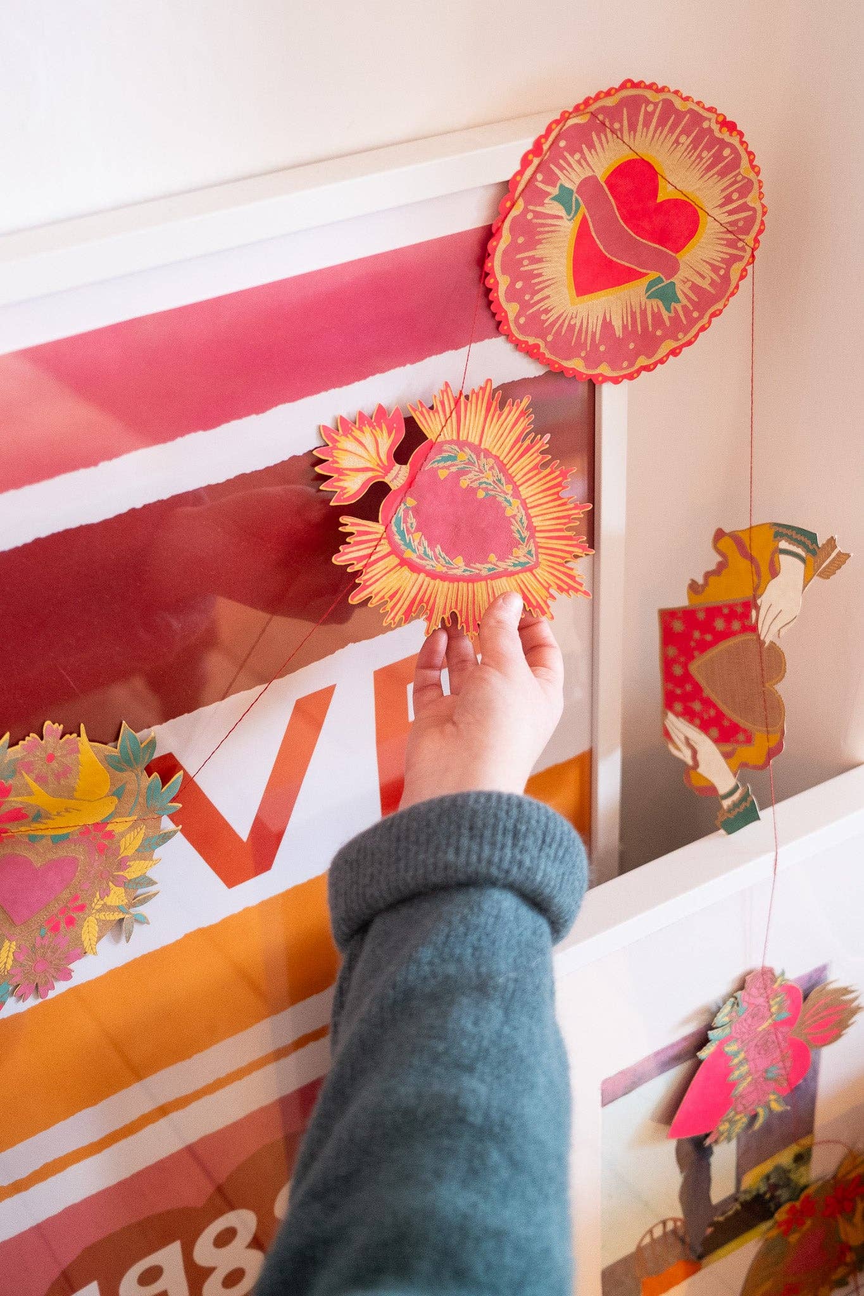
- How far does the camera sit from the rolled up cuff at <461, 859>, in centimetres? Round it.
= 69
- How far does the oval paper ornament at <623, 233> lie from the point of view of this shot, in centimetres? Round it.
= 86
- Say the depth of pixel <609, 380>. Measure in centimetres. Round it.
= 90
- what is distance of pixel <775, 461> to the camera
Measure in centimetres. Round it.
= 104
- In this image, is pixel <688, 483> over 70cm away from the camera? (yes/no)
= Yes
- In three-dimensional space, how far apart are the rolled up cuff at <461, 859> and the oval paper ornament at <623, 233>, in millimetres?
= 385
